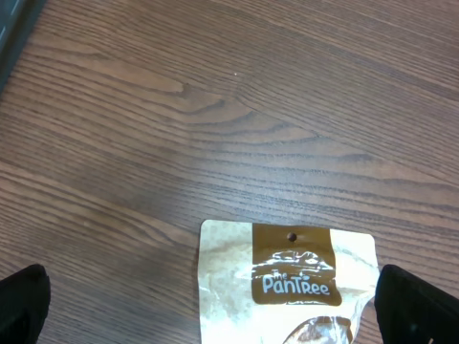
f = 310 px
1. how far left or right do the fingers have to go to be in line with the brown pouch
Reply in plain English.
Maybe 65 millimetres right.
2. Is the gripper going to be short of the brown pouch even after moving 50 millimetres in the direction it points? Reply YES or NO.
YES
